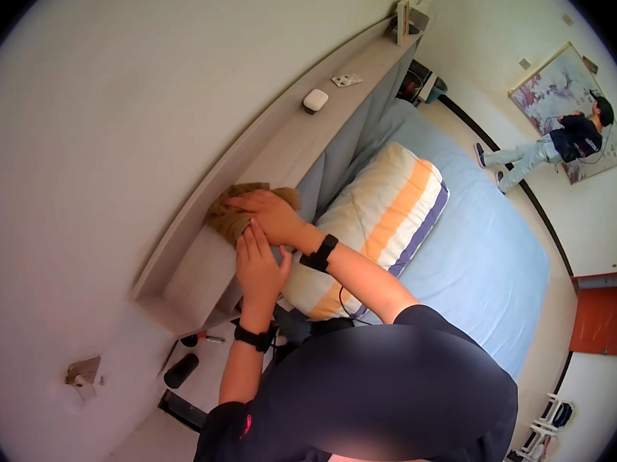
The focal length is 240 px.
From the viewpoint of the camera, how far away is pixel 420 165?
859 mm

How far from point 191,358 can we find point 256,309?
0.63 m

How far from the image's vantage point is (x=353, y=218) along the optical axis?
0.83 m

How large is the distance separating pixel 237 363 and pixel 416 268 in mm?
861

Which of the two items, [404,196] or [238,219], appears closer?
[238,219]

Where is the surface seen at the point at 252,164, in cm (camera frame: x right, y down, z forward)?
(-11.9, -14.4, 48.8)

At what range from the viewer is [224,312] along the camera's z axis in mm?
598

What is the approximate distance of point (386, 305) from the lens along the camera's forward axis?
356mm

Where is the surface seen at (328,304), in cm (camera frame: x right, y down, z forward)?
(6.4, 23.6, 73.3)

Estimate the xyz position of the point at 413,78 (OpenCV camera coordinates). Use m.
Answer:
(0.672, -0.985, 1.176)

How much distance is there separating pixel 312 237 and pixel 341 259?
68mm

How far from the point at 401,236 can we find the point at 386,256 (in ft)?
0.32

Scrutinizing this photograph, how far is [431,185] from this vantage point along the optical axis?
85.8 centimetres

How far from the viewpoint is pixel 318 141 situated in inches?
19.80

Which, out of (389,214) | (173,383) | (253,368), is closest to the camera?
(253,368)

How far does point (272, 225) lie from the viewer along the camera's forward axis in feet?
1.37

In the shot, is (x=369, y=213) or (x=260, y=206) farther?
(x=369, y=213)

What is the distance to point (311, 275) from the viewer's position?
2.373ft

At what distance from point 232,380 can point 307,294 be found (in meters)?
0.41

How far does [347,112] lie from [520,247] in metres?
1.57

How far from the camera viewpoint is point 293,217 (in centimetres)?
43.4

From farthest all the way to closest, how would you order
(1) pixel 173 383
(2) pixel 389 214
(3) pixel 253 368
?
(2) pixel 389 214
(1) pixel 173 383
(3) pixel 253 368

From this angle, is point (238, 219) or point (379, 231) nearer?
point (238, 219)
